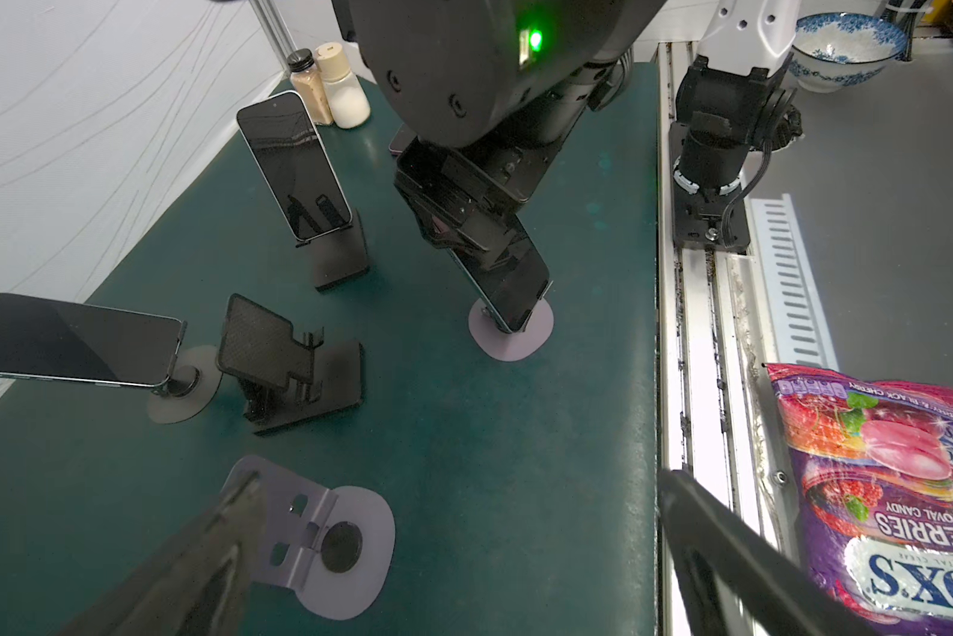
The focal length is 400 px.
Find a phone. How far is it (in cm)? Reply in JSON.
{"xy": [278, 130], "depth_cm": 42.4}
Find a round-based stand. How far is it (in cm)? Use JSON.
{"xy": [507, 348], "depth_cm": 40.0}
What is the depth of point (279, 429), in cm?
39.3
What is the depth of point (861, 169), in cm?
44.2
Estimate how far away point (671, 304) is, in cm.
39.7
